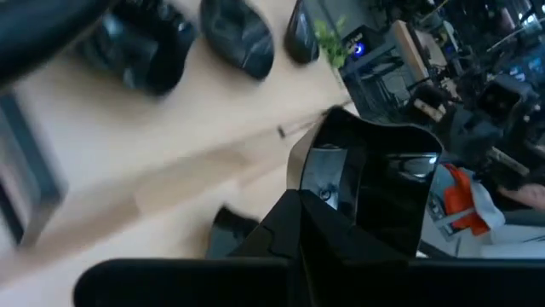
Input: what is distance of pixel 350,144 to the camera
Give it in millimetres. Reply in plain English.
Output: From the lens, pixel 350,144 is about 145mm away.
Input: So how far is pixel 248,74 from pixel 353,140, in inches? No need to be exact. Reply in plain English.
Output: The estimated distance from pixel 353,140 to pixel 248,74 is 7in.
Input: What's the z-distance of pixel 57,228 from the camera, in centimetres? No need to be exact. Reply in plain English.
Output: The distance between the lens and pixel 57,228 is 26cm.
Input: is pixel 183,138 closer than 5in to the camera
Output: nope
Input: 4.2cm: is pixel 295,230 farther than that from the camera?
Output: yep
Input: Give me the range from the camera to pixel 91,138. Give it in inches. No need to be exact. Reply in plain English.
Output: The range from the camera to pixel 91,138 is 7in.
